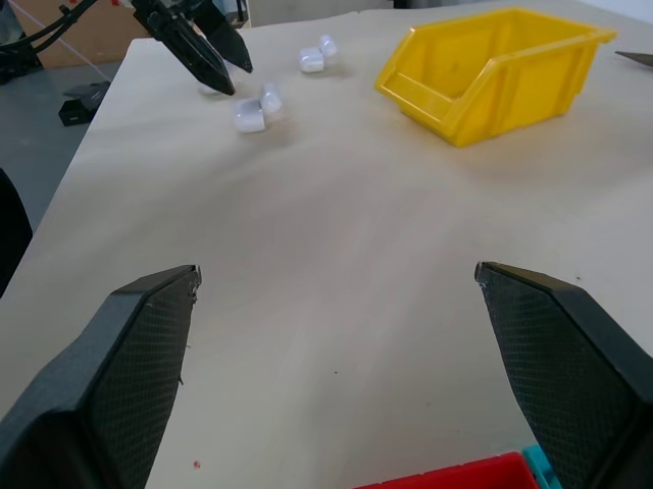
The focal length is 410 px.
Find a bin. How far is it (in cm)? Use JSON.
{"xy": [490, 66], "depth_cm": 31.2}
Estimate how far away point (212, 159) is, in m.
0.366
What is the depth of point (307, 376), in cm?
20.1
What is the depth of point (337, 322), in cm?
22.3
